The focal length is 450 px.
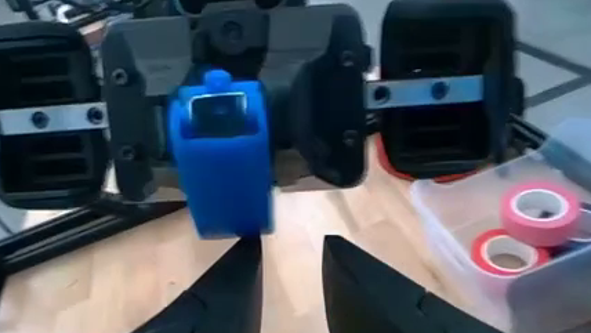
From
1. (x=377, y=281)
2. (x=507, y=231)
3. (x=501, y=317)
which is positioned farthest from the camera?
(x=507, y=231)

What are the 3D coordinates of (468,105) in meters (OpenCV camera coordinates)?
(0.063, -0.022, 0.173)

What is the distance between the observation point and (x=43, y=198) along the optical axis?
0.509 ft

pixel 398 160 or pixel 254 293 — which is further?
pixel 398 160

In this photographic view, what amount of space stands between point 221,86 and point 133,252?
56.0cm

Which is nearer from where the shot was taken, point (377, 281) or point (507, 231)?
point (377, 281)

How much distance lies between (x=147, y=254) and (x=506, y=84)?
52.0 cm

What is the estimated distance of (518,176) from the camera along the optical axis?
53.8 cm

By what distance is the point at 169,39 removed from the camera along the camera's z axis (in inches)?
5.59

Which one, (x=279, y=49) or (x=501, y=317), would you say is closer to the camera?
(x=279, y=49)

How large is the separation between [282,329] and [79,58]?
1.180 feet

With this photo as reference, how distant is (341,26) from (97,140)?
0.098m

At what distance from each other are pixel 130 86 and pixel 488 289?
0.329m

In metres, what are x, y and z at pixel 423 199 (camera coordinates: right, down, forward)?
(0.148, 0.039, 0.542)

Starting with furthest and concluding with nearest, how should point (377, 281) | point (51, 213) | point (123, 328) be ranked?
1. point (51, 213)
2. point (123, 328)
3. point (377, 281)

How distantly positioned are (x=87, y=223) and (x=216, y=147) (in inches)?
24.80

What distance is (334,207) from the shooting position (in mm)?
570

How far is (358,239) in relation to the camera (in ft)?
1.705

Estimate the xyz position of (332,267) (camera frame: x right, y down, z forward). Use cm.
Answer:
(0.8, 2.2, 9.7)

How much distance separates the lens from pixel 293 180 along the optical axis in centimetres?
13.6

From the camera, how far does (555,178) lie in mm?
519

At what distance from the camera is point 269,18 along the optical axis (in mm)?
147

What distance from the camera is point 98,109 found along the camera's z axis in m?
0.155
